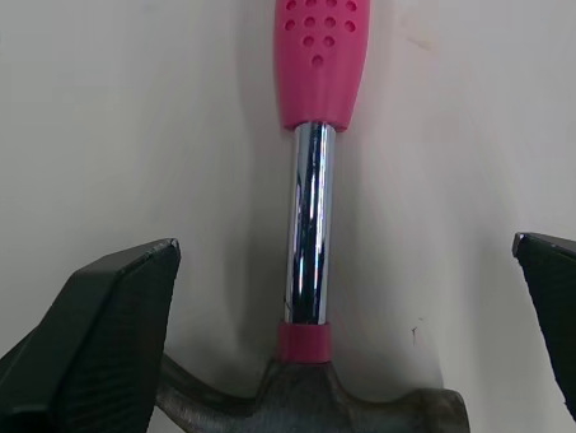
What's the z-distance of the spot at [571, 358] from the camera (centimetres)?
~8.2 centimetres
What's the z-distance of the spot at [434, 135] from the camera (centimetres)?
~12.9 centimetres
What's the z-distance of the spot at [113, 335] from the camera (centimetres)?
~7.0 centimetres
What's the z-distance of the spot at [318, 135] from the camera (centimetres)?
~11.5 centimetres
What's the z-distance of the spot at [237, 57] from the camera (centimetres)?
~13.6 centimetres
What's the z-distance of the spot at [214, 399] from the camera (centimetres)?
~10.7 centimetres
